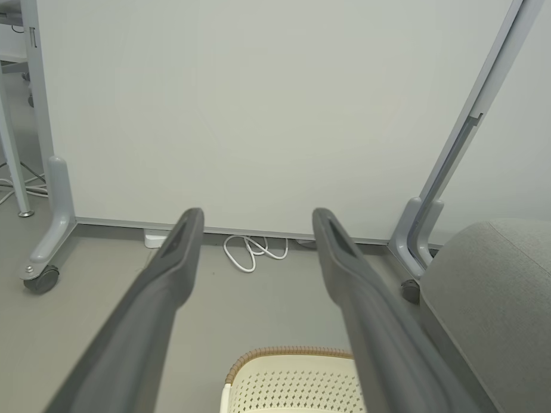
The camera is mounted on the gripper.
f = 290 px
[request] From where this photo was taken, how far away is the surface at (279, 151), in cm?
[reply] 72.3
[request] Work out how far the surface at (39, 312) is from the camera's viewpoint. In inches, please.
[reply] 22.9
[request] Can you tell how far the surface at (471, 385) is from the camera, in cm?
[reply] 52.5
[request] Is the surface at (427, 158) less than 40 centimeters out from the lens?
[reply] No
